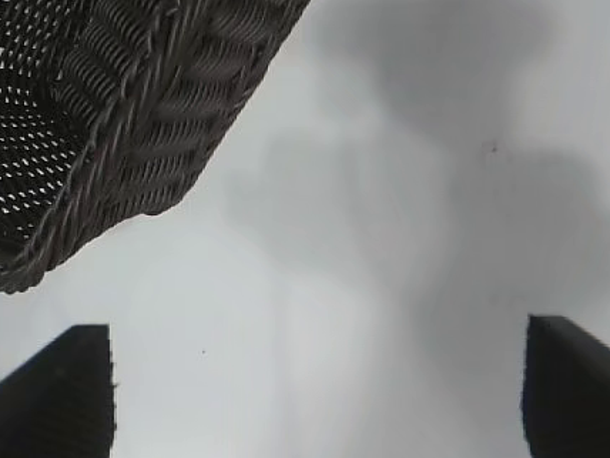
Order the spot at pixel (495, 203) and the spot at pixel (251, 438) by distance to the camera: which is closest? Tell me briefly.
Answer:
That's the spot at pixel (495, 203).
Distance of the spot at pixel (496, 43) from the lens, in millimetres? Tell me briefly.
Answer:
It's roughly 268 mm from the lens.
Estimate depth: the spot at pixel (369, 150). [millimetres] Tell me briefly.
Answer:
It's 295 mm away.
